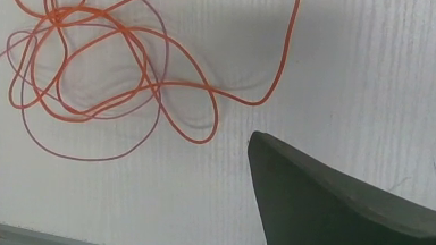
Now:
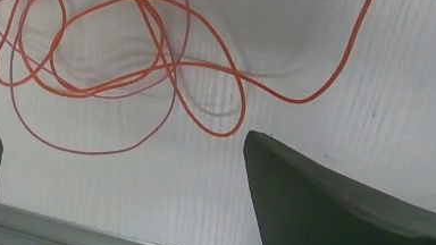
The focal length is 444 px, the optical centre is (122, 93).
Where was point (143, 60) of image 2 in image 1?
[133, 83]
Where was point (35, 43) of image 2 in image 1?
[44, 77]
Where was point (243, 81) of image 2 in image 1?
[214, 93]
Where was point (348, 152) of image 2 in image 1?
[314, 151]
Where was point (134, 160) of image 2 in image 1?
[132, 175]
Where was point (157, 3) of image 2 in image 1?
[140, 34]
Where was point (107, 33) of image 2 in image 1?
[102, 63]
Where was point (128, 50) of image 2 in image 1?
[120, 76]
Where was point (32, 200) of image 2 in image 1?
[46, 221]
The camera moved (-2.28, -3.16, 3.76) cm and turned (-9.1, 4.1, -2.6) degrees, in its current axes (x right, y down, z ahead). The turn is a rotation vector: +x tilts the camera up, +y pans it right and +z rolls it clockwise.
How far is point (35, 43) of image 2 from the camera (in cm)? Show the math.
In image 1: (44, 77)
Lens distortion: small
Corrected for the turn = (44, 77) rotated by (9.1, -4.1, 2.6) degrees = (11, 0)
Disparity in y = 0 − 43 = -43 px
Pixels from centre = 0 − 93 = -93 px
Depth = (focal length × move down − pixels from centre × move ahead) ÷ disparity = (444 × (-3.16) − (-93) × 3.76) ÷ (-43) = (-1403.04 − (-349.68)) ÷ (-43) = -1053.36 ÷ (-43) = 24.5 cm
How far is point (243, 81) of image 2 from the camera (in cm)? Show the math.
In image 1: (214, 93)
Lens distortion: small
Corrected for the turn = (214, 93) rotated by (9.1, -4.1, 2.6) degrees = (184, 26)
Disparity in x = 184 − 243 = -59 px
Pixels from centre = 184 − 122 = 62 px
Depth = (focal length × move right − pixels from centre × move ahead) ÷ disparity = (444 × (-2.28) − 62 × 3.76) ÷ (-59) = (-1012.32 − 233.12) ÷ (-59) = -1245.44 ÷ (-59) = 21.1 cm
